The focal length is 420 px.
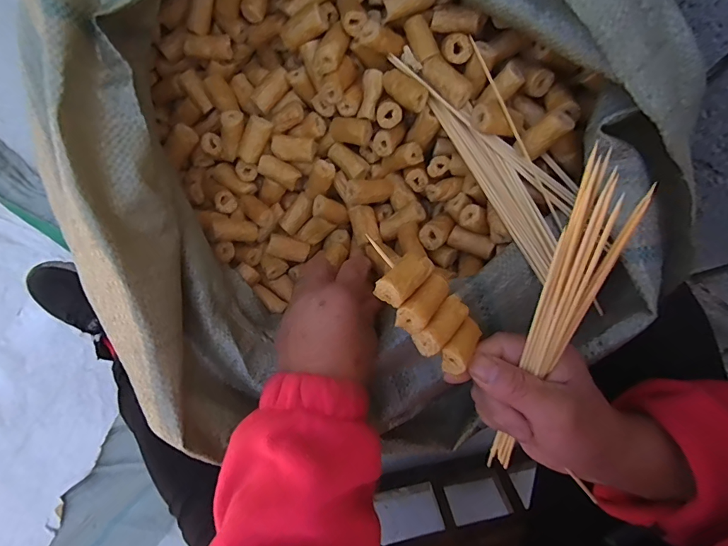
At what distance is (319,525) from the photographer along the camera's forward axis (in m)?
0.22

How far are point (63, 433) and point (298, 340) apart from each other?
66.9 centimetres

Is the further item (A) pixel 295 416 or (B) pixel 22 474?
(B) pixel 22 474

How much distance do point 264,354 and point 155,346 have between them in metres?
0.09

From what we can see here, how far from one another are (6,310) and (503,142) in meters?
0.88

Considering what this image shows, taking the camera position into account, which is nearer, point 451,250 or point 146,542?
point 451,250

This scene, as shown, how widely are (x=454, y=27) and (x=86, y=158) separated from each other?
0.28 meters

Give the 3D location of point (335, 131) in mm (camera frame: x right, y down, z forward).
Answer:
(-26, -127, 381)

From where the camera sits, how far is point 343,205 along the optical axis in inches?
15.66

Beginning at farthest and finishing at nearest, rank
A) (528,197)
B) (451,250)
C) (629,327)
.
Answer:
(451,250), (528,197), (629,327)

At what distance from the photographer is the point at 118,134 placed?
0.28m

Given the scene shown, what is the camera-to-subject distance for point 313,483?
0.23m

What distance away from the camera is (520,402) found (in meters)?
0.26

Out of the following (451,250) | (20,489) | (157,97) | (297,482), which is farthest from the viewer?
(20,489)

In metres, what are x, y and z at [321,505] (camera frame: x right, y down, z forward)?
(-0.023, 0.125, 0.227)

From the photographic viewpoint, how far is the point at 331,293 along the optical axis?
29.8 centimetres

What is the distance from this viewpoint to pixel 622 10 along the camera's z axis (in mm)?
252

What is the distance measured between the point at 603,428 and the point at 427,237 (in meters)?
0.18

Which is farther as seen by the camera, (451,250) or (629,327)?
(451,250)

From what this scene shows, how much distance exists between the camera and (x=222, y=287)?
34.8 cm

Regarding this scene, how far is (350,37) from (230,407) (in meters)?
0.32

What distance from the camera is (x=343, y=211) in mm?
395

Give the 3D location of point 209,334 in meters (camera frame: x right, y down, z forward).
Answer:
(-0.121, 0.048, 0.329)
